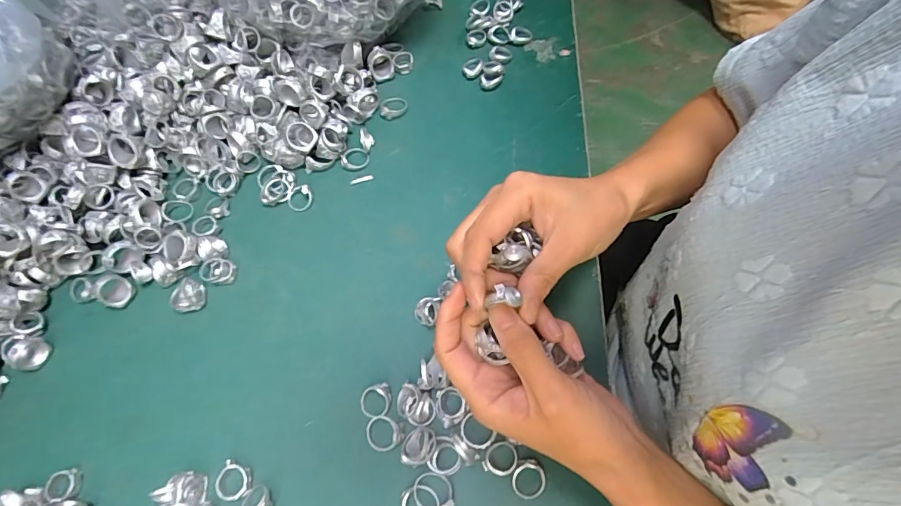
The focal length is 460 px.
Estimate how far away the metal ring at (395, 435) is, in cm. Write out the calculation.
Endpoints: (365, 433), (403, 433)
Physical size ≈ 2.6 cm
Apparent size = 403 - 365 = 38 px
Depth = focal length · physical size / apparent size = 460 · 2.6 / 38 = 31.5 cm
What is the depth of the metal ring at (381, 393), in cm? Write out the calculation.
Endpoints: (375, 384), (375, 417)
Physical size ≈ 2.4 cm
Apparent size = 417 - 384 = 33 px
Depth = focal length · physical size / apparent size = 460 · 2.4 / 33 = 33.5 cm
